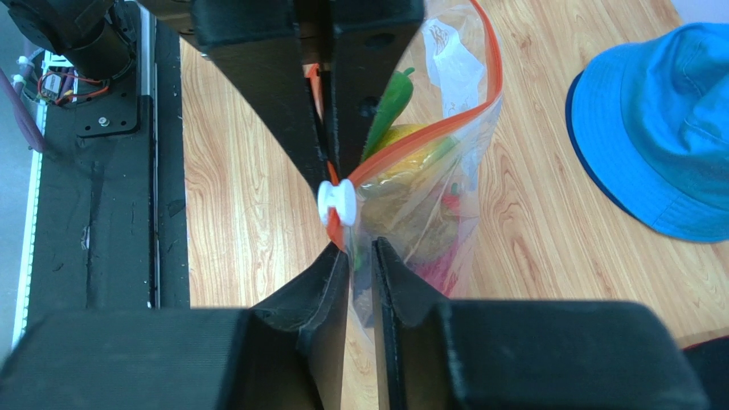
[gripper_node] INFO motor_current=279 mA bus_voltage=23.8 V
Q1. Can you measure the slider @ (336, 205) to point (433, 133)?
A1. 2.2 in

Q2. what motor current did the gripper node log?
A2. It logged a motor current of 279 mA.

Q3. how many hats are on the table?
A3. There is one hat on the table.

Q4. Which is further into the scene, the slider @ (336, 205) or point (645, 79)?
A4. point (645, 79)

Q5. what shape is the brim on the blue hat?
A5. The brim is rounded, curving around the crown of the hat.

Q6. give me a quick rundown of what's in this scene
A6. Dark gripper jaws are at a clear bag with an orange-red edge and a small white piece on it, with colorful produce-like items inside. The bag is on a light wood-grain surface with a blue bucket hat off to the right. Part of a black robot base or mount with some wiring shows at the upper left.

